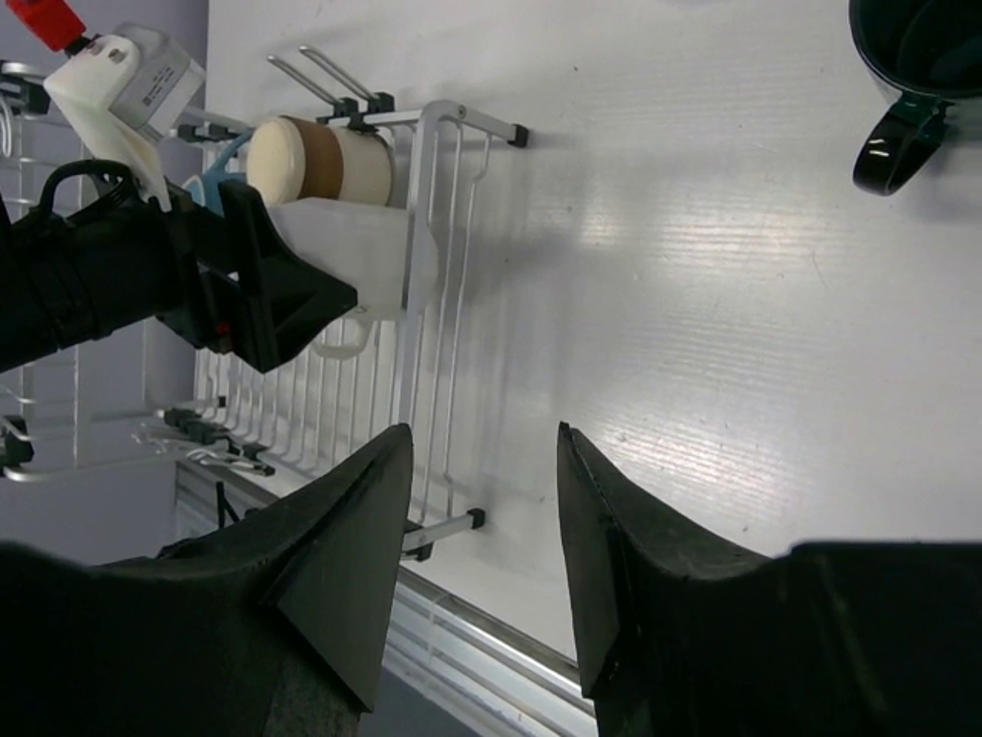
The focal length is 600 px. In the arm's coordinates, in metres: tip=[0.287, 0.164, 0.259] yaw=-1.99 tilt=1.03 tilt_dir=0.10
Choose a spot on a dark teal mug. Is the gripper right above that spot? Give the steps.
Dark teal mug: at (921, 45)
Going straight down, the gripper lands at: (777, 385)
Error right in the picture ≈ 0.064 m
Error up in the picture ≈ 0.168 m
Picture right, in the arm's axes = (cos(yaw), sin(yaw)) = (cos(-1.99), sin(-1.99)) = (-0.407, -0.913)
Picture up, in the arm's axes = (-sin(yaw), cos(yaw)) = (0.913, -0.407)
Move = error right × picture right + error up × picture up = 0.064 × (-0.407, -0.913) + 0.168 × (0.913, -0.407) = (0.127, -0.127) m
New position = tip + move = (0.287, 0.164) + (0.127, -0.127) = (0.414, 0.037) m
Distance to move = √(0.127² + (-0.127)²) = 0.180 m
Lined up (within 0.02 m)? 0.180 ≥ 0.02, so no
